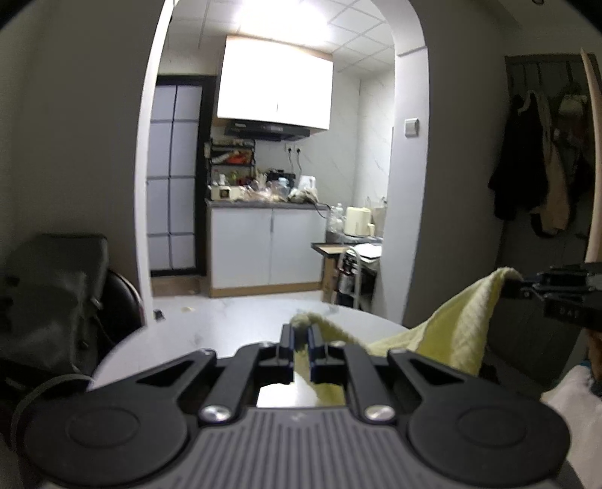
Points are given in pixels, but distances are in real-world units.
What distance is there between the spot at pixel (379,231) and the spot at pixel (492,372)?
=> I'd say 153.4 centimeters.
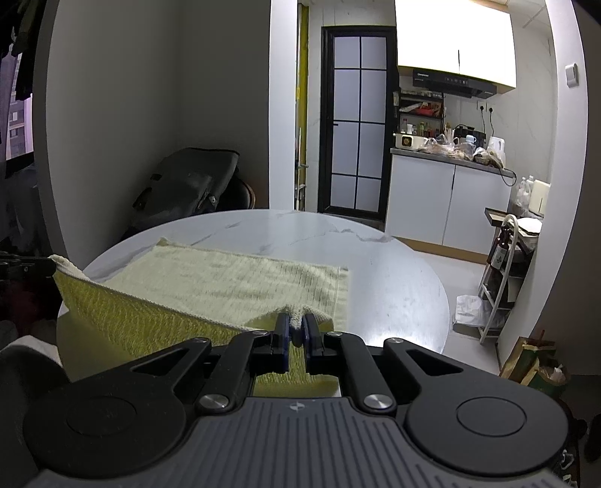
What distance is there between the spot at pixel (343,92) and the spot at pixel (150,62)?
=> I'd say 198.7 centimeters.
